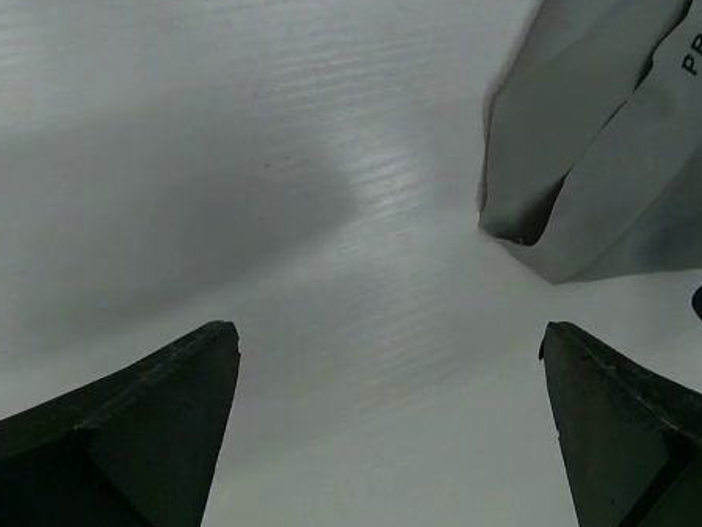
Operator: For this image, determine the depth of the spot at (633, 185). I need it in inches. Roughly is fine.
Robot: ~9 in
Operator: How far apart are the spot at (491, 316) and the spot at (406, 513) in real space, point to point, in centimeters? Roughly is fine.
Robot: ~9 cm
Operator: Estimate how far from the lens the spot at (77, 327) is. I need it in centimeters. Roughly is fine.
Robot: ~18 cm
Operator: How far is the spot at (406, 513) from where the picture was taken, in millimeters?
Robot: ~245 mm
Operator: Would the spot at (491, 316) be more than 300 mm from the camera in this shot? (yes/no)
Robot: no
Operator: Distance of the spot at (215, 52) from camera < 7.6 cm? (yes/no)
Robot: no
